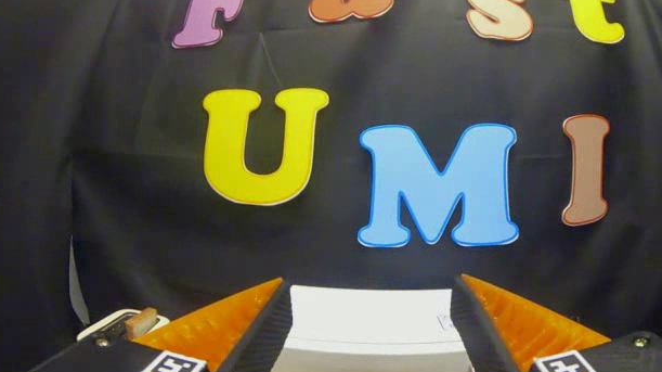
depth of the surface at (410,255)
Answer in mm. 725
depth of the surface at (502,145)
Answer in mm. 695
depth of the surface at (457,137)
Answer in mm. 715
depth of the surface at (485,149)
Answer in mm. 701
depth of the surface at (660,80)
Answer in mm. 599
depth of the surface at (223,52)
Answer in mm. 839
